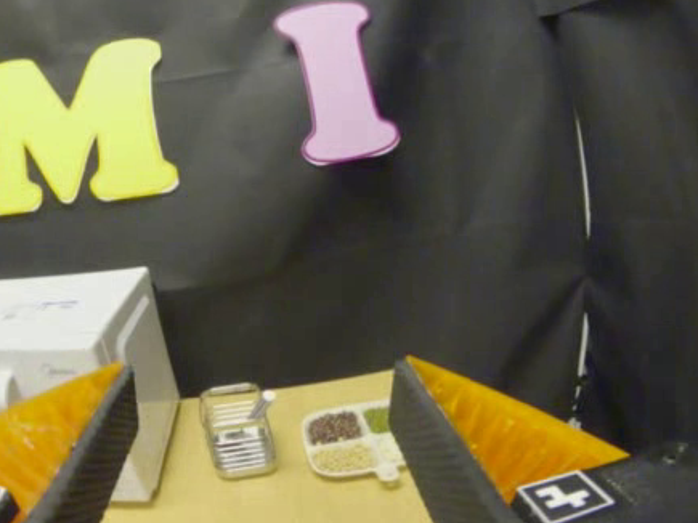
Query: I need to know which is nearer the camera, pixel column 653, row 159 or the dish at column 350, row 441.
Result: the dish at column 350, row 441
Query: So how far away from us is pixel column 543, row 138 in this picture?
Result: about 0.905 m
Query: Distance, pixel column 543, row 138 to the dish at column 350, row 441?
Result: about 0.684 m
Query: Along the viewing direction, how far away is pixel column 251, row 150?
Result: about 0.806 m
